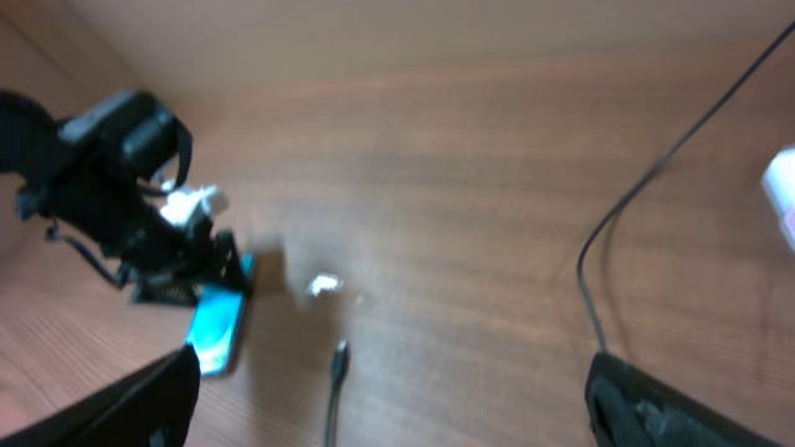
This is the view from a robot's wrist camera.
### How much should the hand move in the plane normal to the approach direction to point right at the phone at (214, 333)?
19.4 cm to the left and 21.6 cm down

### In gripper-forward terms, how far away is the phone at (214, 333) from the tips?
26.9 cm

